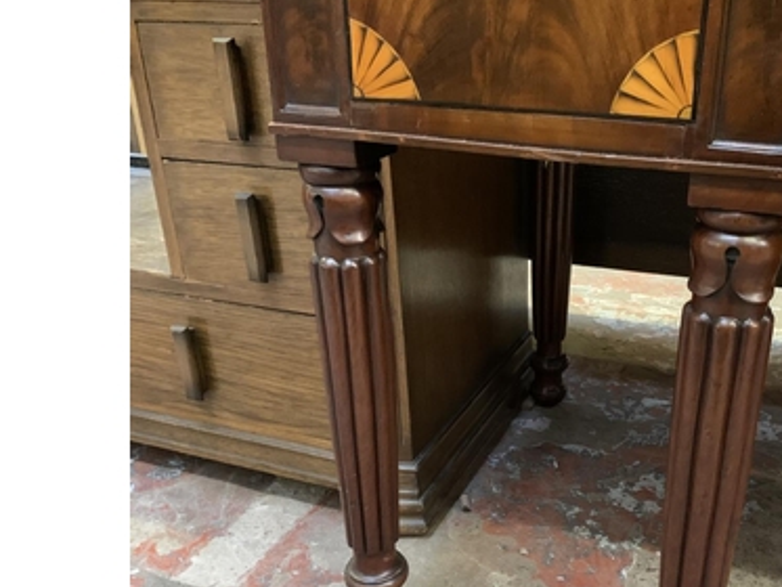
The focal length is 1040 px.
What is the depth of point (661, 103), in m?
0.74
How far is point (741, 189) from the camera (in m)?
0.74
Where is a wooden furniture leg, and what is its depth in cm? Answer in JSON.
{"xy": [711, 453], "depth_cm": 81.8}
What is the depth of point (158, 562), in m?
1.15
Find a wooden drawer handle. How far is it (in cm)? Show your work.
Position in the image: (231, 87)
Endpoints: (223, 38), (240, 141)
Size in the image = sqrt((240 - 223)^2 + (141 - 38)^2) = 104 px
True size: about 10.3 cm
Distance from the camera = focal length * true size / size in the image = 1040 * 10.3 / 104 = 103.0 cm
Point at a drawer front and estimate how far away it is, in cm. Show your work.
Position in the image: (229, 367)
Endpoints: (131, 332), (326, 403)
Size in the image = sqrt((326 - 131)^2 + (403 - 332)^2) = 208 px
True size: about 24.0 cm
Distance from the camera = focal length * true size / size in the image = 1040 * 24.0 / 208 = 120.0 cm
